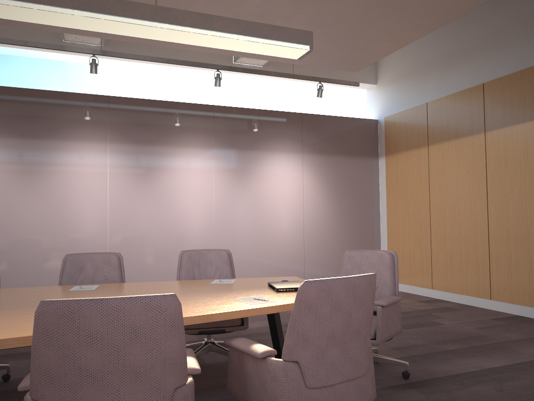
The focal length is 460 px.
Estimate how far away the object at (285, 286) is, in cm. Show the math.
Opposite edges: (267, 284), (302, 282)
Real size ≈ 23.2 cm
Size in the image = √((302 - 267)² + (284 - 282)²) = 35 px
Distance from the camera = focal length · real size / size in the image = 460 · 23.2 / 35 = 304.9 cm
